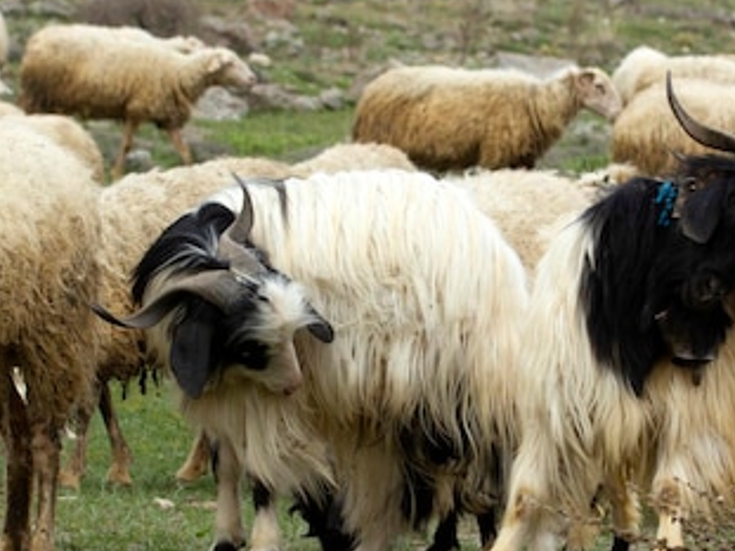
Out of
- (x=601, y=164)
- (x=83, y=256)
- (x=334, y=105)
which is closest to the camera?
(x=83, y=256)

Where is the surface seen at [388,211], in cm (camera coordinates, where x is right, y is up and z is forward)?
(10, 29, 936)

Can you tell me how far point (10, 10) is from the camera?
36867 mm

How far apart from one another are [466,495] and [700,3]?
3760 cm

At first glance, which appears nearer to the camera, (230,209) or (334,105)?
(230,209)

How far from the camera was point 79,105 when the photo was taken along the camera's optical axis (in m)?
25.5

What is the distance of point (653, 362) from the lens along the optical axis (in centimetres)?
826

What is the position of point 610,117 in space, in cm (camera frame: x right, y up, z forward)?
(272, 177, 2262)

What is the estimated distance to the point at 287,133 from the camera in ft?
89.8

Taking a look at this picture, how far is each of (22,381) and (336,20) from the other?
1097 inches

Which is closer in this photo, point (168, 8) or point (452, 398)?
point (452, 398)

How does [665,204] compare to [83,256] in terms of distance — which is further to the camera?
[83,256]

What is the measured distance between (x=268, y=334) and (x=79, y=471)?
5094 mm

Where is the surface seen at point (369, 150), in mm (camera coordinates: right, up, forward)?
(20, 1048, 17000)

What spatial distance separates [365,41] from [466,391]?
90.1ft

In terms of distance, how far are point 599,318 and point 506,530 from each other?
3.22 ft

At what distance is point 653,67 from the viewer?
89.2 feet

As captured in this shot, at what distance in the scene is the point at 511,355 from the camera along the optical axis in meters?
8.97

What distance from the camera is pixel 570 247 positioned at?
8593 mm

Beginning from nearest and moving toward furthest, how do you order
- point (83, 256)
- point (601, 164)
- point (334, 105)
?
point (83, 256), point (601, 164), point (334, 105)

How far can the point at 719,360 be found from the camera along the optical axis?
325 inches

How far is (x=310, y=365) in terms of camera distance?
9.17m

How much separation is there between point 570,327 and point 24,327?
105 inches
